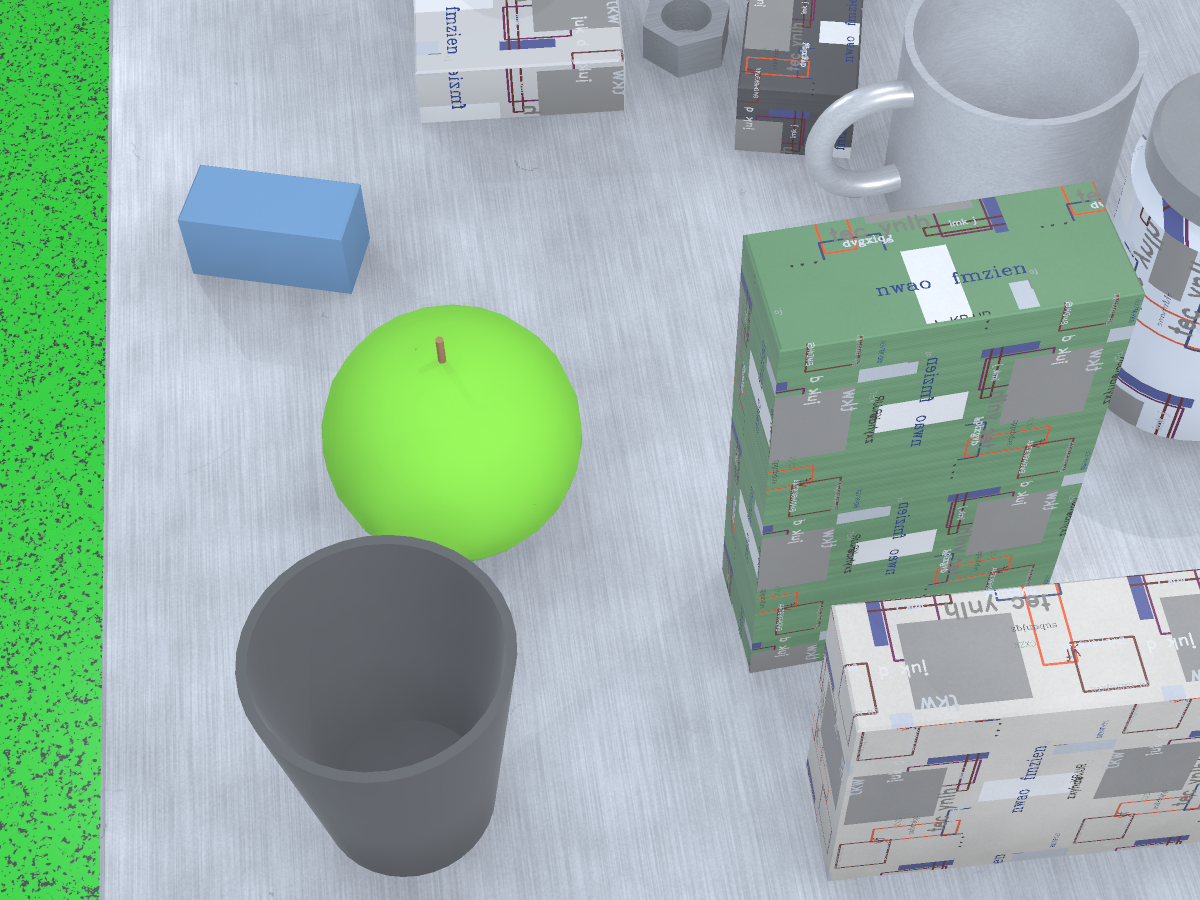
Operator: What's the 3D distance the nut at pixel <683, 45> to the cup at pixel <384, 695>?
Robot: Estimated: 305 mm.
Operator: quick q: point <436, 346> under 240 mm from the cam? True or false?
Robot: false
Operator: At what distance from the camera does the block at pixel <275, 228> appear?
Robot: I'd estimate 684 mm.
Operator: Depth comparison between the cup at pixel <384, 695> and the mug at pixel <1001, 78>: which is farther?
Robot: The mug is deeper.
